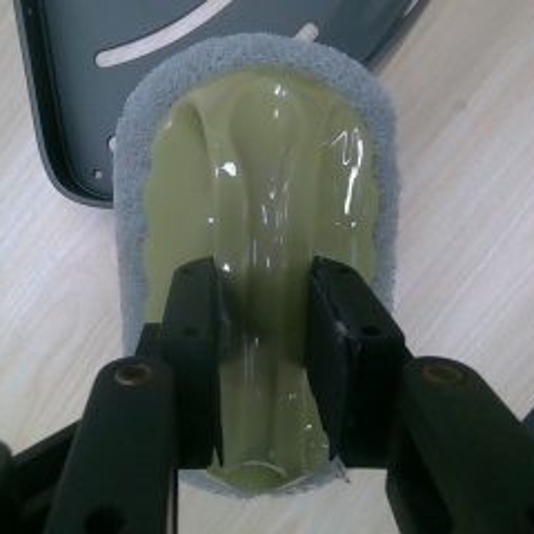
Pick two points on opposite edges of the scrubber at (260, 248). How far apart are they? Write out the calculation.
Real span: about 10.7 cm
Opposite edges: (246, 36), (276, 489)
Apparent span = sqrt((276 - 246)^2 + (489 - 36)^2) = 454 px
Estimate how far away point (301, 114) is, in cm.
9.8
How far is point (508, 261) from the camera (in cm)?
26.5
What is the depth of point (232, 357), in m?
0.10
